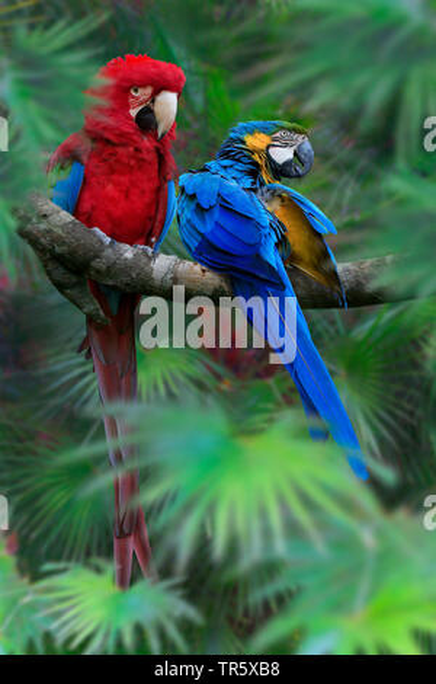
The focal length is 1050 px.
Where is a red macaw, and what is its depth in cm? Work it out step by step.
Position in the image: (131, 217)
Endpoints: (118, 584), (127, 56)
Size in pixels = sqrt((127 - 118)^2 + (584 - 56)^2) = 528 px
Real size ≈ 85.7 cm
Depth = focal length * real size / size in pixels = 1050 * 85.7 / 528 = 170.4 cm
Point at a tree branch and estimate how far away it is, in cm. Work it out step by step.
Position in the image: (159, 271)
Endpoints: (19, 233), (394, 297)
Size in pixels = sqrt((394 - 19)^2 + (297 - 233)^2) = 380 px
Real size ≈ 58.6 cm
Depth = focal length * real size / size in pixels = 1050 * 58.6 / 380 = 161.9 cm
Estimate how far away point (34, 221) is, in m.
1.554
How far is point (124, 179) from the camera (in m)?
1.699
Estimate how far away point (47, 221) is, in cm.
156.1
